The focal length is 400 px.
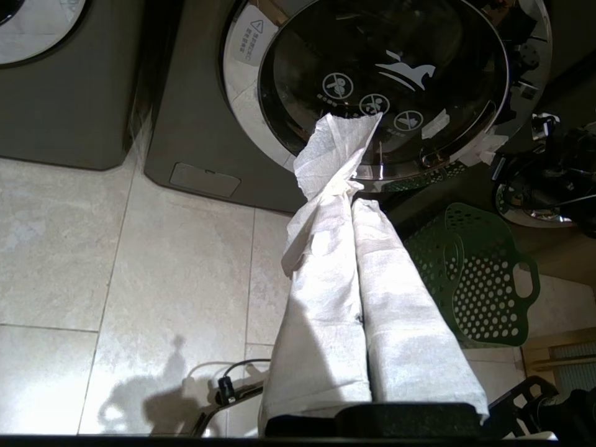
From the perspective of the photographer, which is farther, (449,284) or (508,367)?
(508,367)

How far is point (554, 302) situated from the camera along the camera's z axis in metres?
1.64

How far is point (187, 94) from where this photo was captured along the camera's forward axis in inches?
31.89

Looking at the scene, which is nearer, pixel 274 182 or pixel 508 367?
pixel 274 182

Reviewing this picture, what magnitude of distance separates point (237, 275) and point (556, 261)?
4.146ft

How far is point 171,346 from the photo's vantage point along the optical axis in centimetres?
99.5

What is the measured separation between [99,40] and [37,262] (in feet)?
1.77

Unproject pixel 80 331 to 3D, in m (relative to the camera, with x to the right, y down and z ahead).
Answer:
(-0.489, 0.243, 0.929)

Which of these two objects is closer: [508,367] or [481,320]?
[481,320]

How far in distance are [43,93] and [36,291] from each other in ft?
1.42

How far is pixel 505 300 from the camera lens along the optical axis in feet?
3.78

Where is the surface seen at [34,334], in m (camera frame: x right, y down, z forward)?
(-0.568, 0.240, 0.891)

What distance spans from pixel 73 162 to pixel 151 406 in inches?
24.19

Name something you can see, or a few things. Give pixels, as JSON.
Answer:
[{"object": "oval handle cutout", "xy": [526, 282]}]

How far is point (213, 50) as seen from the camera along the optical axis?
703 mm

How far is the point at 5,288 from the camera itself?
2.954ft

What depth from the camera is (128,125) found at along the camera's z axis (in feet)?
3.23

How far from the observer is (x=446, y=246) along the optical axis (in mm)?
1061
